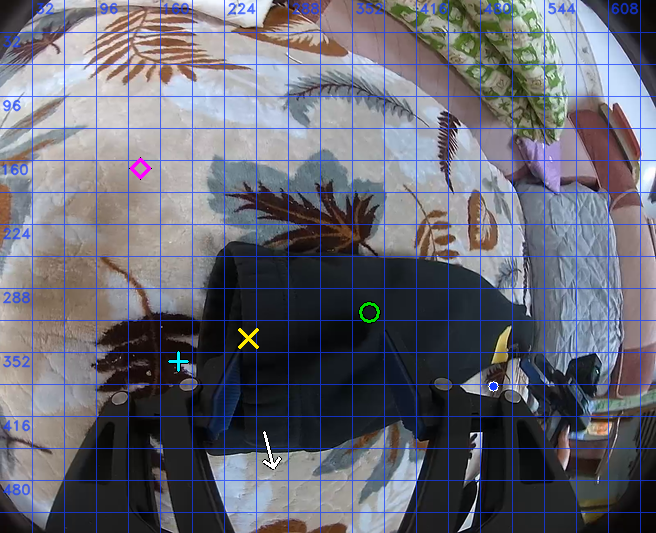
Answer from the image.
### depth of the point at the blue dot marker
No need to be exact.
30 centimeters

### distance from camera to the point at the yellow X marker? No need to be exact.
10 centimeters

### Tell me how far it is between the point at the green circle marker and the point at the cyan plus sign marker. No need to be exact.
11 centimeters

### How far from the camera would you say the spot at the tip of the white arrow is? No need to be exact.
12 centimeters

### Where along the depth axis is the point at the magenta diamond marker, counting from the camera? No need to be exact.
11 centimeters

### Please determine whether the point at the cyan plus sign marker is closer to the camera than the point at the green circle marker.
yes

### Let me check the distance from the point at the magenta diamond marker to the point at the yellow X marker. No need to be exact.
12 centimeters

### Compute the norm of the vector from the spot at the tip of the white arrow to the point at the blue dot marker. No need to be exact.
36 centimeters

